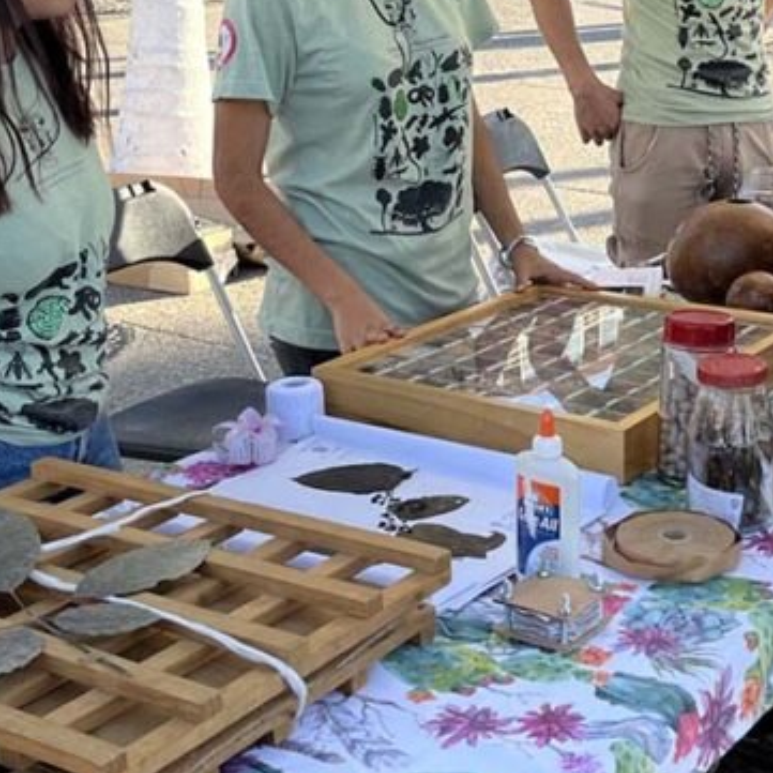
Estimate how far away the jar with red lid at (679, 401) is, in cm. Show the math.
Edge pixels: (686, 308), (681, 481)
Actual size ≈ 21.8 cm
Apparent size = √((686 − 681)² + (481 − 308)²) = 173 px
Focal length ≈ 1600 px
Distance from the camera = focal length × actual size / apparent size = 1600 × 21.8 / 173 = 201.6 cm
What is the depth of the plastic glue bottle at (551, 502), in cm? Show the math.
Edge pixels: (547, 407), (547, 575)
Actual size ≈ 18.0 cm
Apparent size = 575 − 407 = 168 px
Distance from the camera = focal length × actual size / apparent size = 1600 × 18.0 / 168 = 171.4 cm
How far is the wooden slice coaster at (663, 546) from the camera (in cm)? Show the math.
Edge pixels: (602, 546), (741, 546)
Actual size ≈ 15.7 cm
Apparent size = 741 − 602 = 139 px
Distance from the camera = focal length × actual size / apparent size = 1600 × 15.7 / 139 = 180.7 cm
